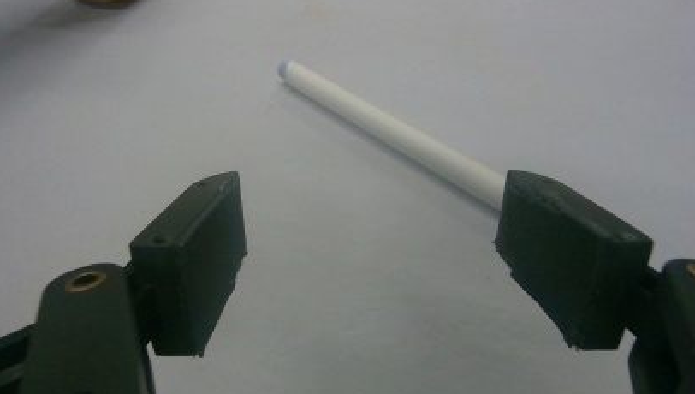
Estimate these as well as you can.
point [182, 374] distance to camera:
12.7 centimeters.
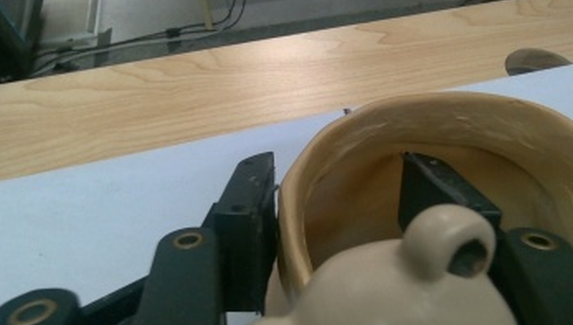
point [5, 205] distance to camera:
16.8 centimeters.
